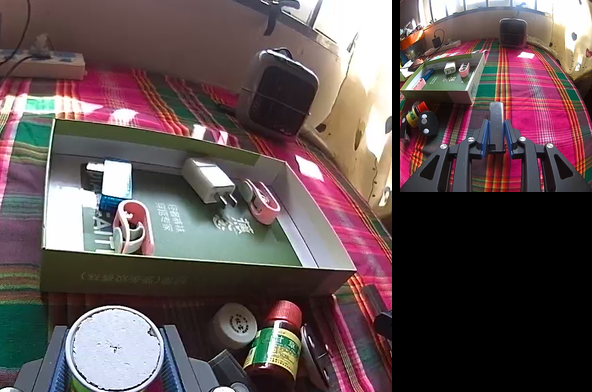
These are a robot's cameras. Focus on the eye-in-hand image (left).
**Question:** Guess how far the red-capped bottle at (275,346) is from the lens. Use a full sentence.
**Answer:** The red-capped bottle at (275,346) lies at roughly 15.4 cm from the camera.

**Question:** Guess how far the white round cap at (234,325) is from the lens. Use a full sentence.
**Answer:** The white round cap at (234,325) lies at roughly 16.8 cm from the camera.

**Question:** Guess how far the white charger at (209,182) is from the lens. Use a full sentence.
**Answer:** The white charger at (209,182) lies at roughly 27.2 cm from the camera.

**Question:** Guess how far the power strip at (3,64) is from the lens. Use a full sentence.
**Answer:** The power strip at (3,64) lies at roughly 35.7 cm from the camera.

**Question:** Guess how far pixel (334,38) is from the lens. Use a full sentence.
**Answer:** Pixel (334,38) lies at roughly 65.6 cm from the camera.

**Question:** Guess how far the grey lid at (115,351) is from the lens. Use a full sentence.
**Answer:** The grey lid at (115,351) lies at roughly 9.2 cm from the camera.

